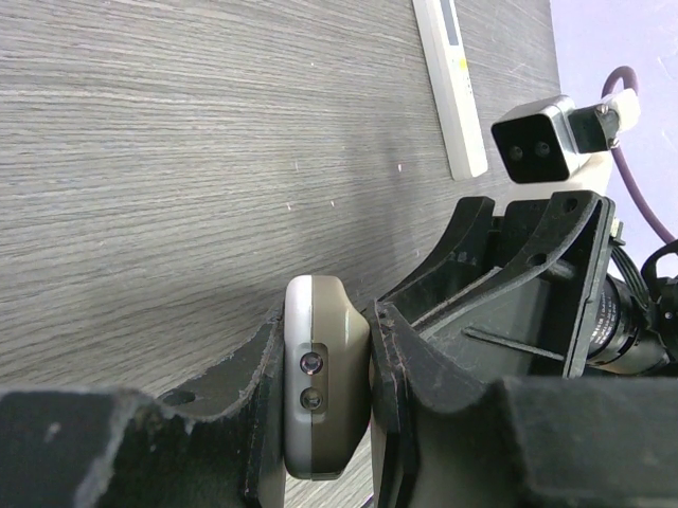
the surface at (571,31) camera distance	70.7 cm
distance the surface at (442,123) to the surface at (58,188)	29.3 cm
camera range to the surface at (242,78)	21.7 cm
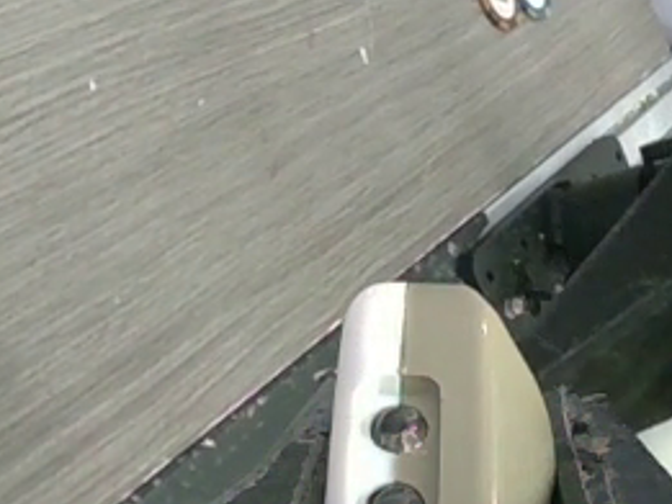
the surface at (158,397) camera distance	40.1 cm
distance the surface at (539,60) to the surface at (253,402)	31.9 cm
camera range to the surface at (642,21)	78.2 cm
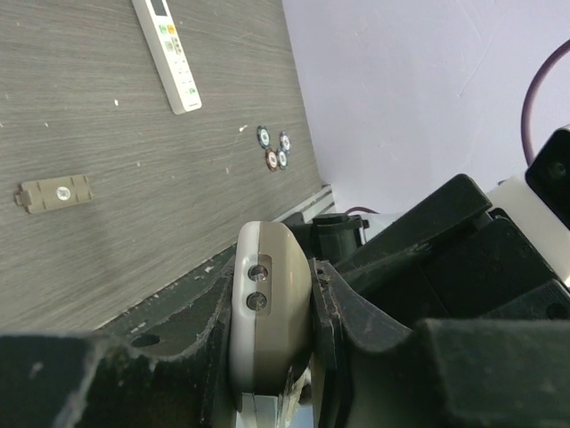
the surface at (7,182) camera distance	27.8 cm
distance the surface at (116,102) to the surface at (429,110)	61.1 cm
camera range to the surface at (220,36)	56.3 cm
